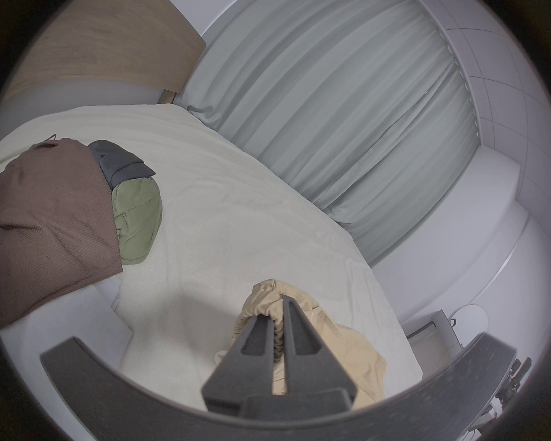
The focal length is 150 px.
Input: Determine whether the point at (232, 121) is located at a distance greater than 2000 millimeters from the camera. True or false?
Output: False.
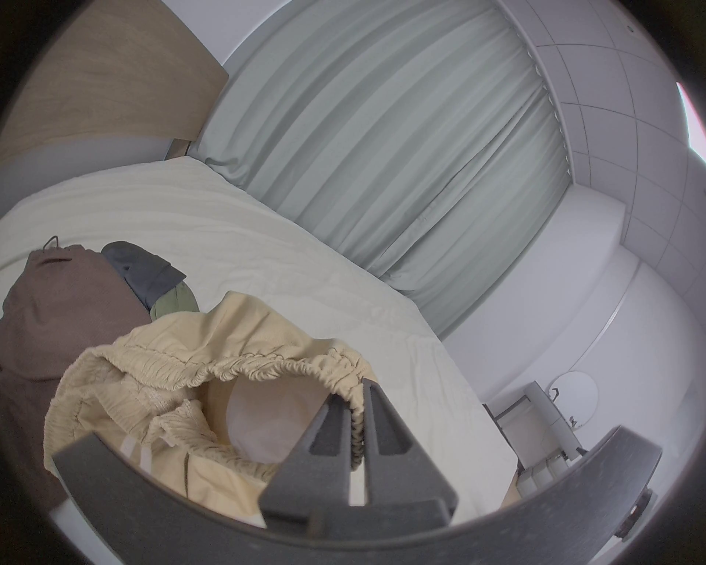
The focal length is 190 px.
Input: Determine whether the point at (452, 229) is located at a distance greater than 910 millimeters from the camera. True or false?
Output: True.
